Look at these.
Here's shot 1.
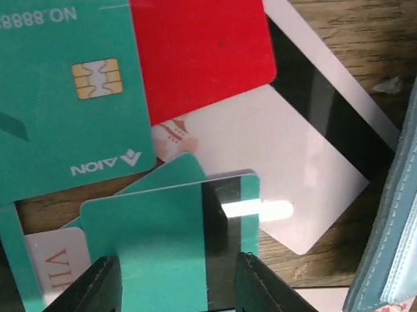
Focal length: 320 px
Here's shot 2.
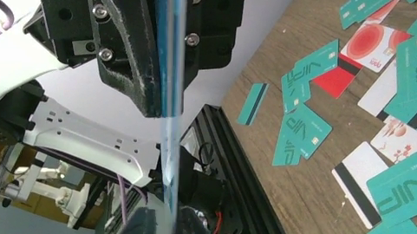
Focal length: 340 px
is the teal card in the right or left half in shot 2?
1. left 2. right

2.

